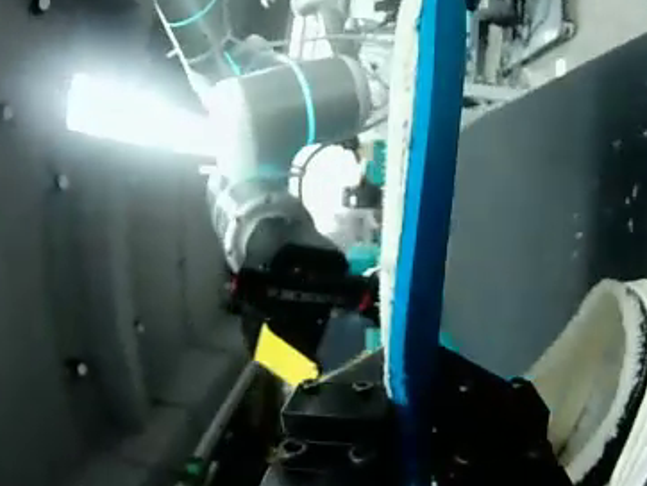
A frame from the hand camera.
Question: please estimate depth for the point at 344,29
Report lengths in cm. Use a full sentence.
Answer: The point at 344,29 appears at a camera distance of 133.4 cm.

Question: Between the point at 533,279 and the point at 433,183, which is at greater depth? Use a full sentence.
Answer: Of the two, the point at 533,279 and the point at 433,183, the farther is the point at 533,279.

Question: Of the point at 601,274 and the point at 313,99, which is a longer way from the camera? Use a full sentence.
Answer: Depth comparison of the point at 601,274 and the point at 313,99: the farther is the point at 313,99.

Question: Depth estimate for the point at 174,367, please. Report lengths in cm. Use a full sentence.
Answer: Seen from the camera, the point at 174,367 lies at a depth of 424.9 cm.

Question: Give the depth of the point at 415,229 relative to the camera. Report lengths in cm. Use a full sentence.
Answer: The z-distance from the camera to the point at 415,229 is 7.4 cm.

